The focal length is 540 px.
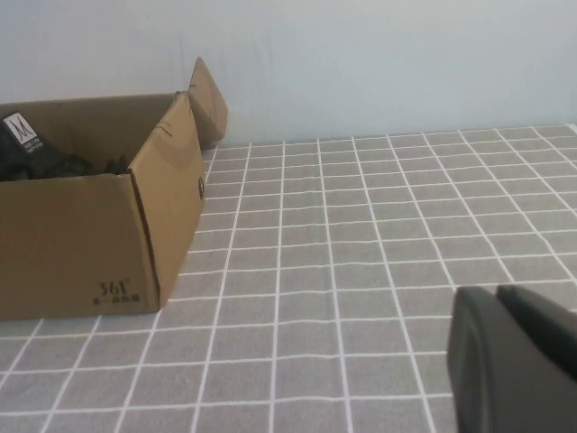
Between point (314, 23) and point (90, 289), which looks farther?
point (314, 23)

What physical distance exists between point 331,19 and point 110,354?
50.5 centimetres

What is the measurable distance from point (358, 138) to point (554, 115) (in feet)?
0.875

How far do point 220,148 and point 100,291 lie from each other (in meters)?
0.377

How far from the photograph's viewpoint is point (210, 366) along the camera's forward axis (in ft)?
1.256

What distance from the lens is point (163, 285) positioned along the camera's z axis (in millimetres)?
443

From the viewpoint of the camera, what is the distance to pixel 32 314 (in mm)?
447

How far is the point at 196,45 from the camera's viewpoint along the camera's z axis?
28.43 inches

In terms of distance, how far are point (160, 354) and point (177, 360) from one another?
0.015 metres

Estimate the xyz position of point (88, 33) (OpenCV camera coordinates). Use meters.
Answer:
(-0.252, -0.248, 0.717)

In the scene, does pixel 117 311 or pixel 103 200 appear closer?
pixel 103 200

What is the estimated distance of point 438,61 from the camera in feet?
2.367

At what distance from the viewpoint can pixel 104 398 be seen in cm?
36.4

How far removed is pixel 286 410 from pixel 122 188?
188 millimetres

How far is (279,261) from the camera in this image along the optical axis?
1.631 ft

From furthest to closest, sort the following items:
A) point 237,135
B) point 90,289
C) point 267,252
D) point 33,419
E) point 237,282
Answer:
1. point 237,135
2. point 267,252
3. point 237,282
4. point 90,289
5. point 33,419

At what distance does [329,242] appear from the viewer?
52.0 centimetres

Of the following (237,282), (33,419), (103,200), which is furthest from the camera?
(237,282)

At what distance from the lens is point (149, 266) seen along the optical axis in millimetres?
421

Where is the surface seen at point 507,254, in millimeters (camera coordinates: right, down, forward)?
(199, 28, 480)

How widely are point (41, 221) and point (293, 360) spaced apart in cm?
20.8

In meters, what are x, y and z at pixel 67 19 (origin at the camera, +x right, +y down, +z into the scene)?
(-0.277, -0.264, 0.708)

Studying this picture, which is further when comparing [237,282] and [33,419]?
[237,282]
